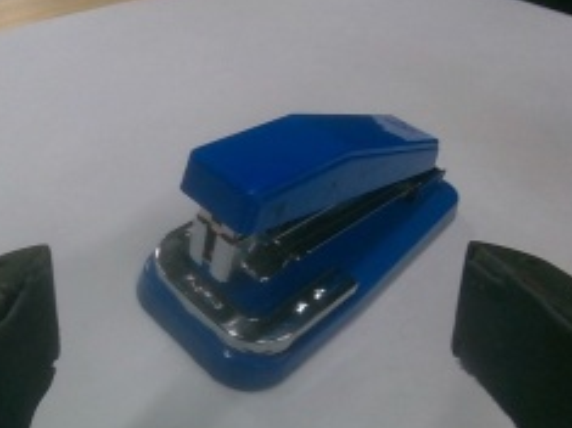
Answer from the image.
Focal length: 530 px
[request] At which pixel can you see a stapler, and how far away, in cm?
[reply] column 303, row 239, 16 cm
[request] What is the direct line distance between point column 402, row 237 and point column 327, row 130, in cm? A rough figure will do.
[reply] 6 cm.
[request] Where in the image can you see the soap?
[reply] No soap in view, so I can't say.
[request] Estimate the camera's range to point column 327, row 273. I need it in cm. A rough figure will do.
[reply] 17 cm.
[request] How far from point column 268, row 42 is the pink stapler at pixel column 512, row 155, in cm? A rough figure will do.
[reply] I can't find the pink stapler in this picture.
